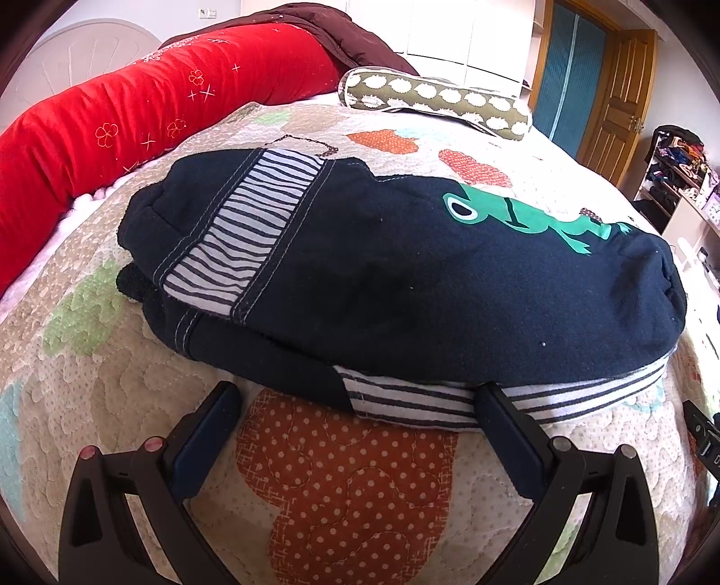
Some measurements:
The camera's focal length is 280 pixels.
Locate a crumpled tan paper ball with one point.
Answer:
I don't see a crumpled tan paper ball.
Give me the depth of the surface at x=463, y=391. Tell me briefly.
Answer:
I'd estimate 10.1 cm.
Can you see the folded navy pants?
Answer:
yes
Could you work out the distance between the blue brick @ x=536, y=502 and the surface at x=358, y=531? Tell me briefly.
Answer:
I don't see a blue brick.
